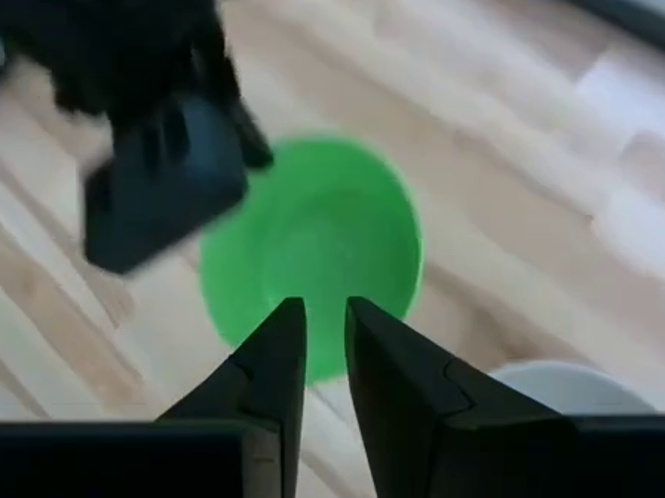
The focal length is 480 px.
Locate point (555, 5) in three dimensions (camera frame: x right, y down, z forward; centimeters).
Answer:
(17.6, -19.4, 39.6)

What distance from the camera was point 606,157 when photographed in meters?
0.372

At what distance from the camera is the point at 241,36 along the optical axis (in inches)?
17.15

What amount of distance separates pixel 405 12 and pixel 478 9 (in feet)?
0.192

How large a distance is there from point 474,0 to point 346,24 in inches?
4.18

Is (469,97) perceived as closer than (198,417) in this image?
No

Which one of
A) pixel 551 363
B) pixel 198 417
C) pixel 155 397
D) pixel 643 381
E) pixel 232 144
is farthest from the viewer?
pixel 155 397

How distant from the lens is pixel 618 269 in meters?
0.359

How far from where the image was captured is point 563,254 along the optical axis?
0.366 meters

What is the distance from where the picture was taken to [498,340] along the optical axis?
363 millimetres

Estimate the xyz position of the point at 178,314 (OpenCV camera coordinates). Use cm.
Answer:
(-13.1, 5.6, 40.1)

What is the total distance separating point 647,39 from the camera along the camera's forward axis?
1.236 ft

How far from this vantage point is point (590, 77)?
383mm

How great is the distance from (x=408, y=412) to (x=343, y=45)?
1.323ft

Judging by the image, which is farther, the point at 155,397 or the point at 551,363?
the point at 155,397

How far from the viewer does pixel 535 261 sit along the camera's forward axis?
368mm

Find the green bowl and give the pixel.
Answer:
[312, 260]

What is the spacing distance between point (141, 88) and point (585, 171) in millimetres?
328
